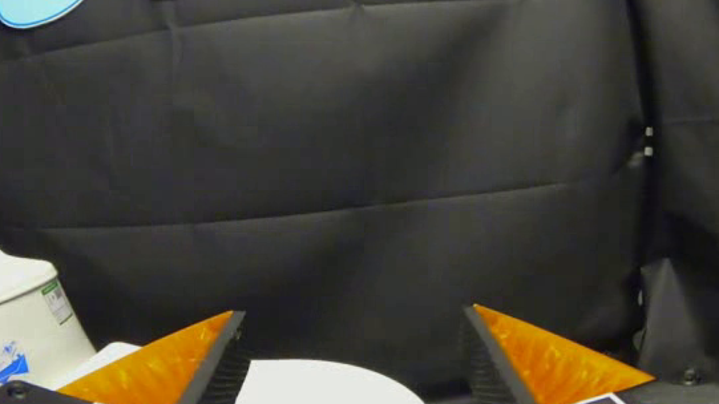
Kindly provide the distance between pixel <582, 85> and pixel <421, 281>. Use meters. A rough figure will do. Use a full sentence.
Pixel <582, 85> and pixel <421, 281> sit about 0.52 m from each other.

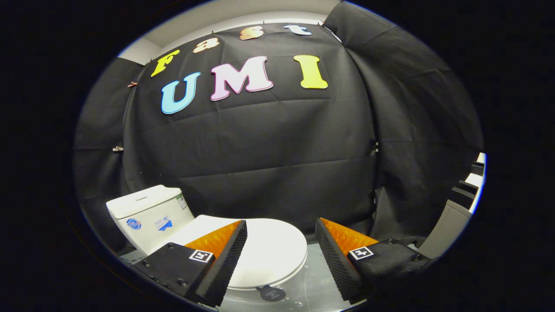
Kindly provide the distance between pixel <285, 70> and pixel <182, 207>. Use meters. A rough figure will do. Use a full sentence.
Pixel <285, 70> and pixel <182, 207> sit about 0.97 m from each other.

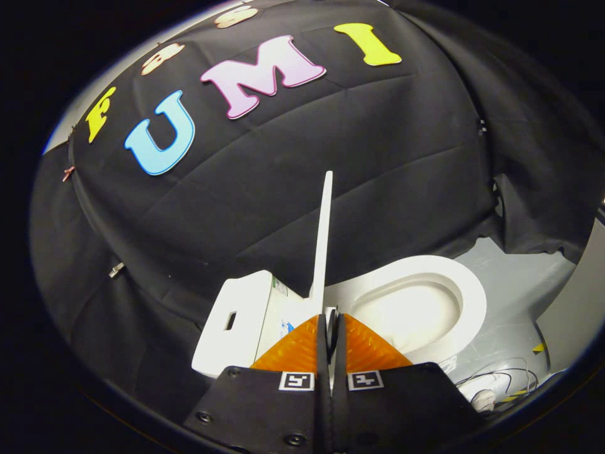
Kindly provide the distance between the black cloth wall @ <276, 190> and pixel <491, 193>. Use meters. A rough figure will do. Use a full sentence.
The black cloth wall @ <276, 190> and pixel <491, 193> sit about 1.02 m from each other.

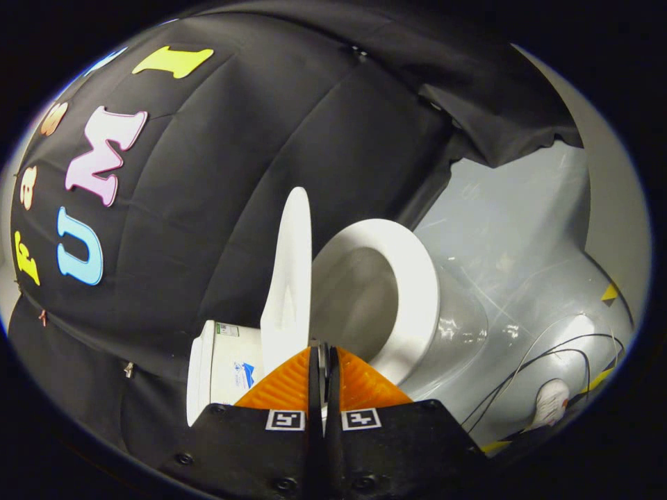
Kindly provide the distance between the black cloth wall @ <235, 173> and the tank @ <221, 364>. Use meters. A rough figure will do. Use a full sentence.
The black cloth wall @ <235, 173> and the tank @ <221, 364> sit about 0.59 m from each other.

